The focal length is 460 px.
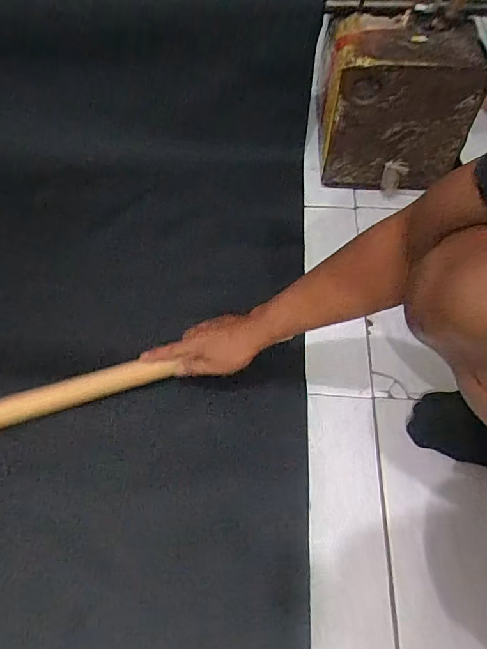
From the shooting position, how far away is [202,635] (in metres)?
0.539

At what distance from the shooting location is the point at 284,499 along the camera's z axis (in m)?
0.632

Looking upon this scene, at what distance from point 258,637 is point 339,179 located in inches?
29.70

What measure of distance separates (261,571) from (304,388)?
0.251 meters

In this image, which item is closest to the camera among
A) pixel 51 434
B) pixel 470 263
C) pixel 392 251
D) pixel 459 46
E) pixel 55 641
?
pixel 470 263

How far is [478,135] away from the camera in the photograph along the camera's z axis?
88.0 cm

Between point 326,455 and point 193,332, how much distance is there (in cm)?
24.5

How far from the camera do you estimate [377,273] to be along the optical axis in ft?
1.563

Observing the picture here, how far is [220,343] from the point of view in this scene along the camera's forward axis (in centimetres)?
59.3

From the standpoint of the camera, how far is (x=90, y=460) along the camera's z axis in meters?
0.618

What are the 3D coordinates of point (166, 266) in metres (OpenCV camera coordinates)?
(-0.170, -0.127, 1.005)

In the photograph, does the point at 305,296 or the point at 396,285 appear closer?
the point at 396,285

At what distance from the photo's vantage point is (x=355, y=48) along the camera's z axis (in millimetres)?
737

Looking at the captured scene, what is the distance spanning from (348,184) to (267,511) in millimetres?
617

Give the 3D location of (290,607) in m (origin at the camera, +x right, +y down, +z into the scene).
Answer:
(0.058, 0.349, 0.556)

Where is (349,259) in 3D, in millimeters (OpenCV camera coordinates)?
(114, -70, 493)

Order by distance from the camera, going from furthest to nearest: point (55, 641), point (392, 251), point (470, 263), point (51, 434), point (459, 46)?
point (459, 46) → point (51, 434) → point (55, 641) → point (392, 251) → point (470, 263)

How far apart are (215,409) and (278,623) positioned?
0.912ft

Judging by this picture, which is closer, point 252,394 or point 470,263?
point 470,263

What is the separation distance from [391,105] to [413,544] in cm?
65.9

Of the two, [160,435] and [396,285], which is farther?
[160,435]

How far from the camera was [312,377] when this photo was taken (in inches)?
26.73

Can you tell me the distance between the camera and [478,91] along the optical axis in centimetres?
73.9
